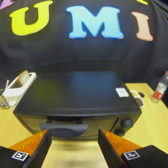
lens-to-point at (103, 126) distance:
20.7 centimetres
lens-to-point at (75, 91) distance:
25.8 centimetres
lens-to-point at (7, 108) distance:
39.4 centimetres
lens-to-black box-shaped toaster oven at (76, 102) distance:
21.5 centimetres
